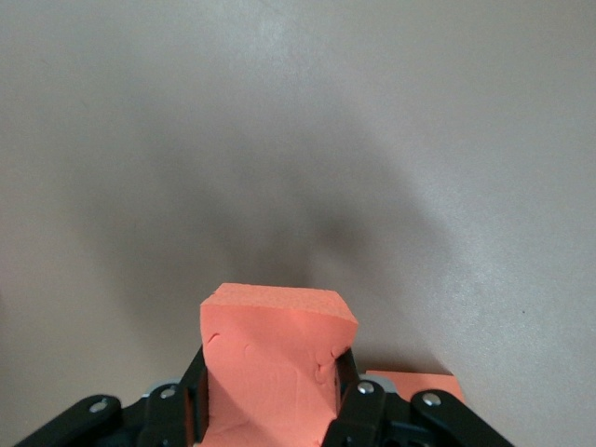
[request] Taking depth into account, what's the distance between the orange block located at [272, 372] and pixel [392, 74]? Tell me briefly.
[reply] Roughly 8.9 inches.
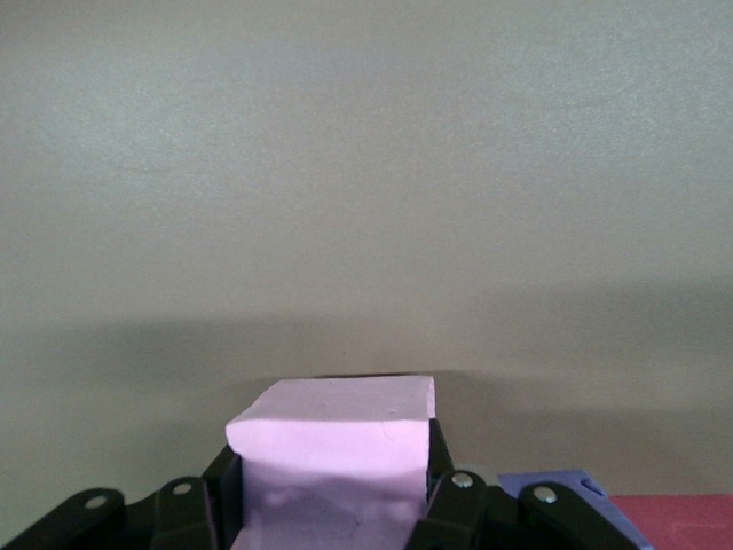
[request] Taking depth into account, what's the distance between pixel [227, 34] and the pink block located at [335, 453]? Tell me briefly.
[reply] Roughly 7.1 inches.
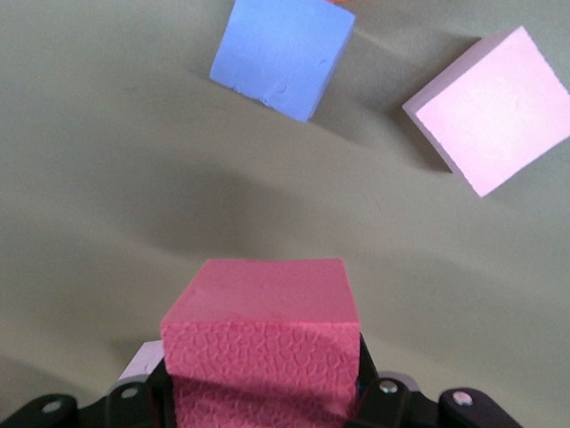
[request] Taking depth into account, what's the distance between the red block located at [262, 335] and pixel [500, 47]? Tell me briefly.
[reply] Roughly 6.9 inches.
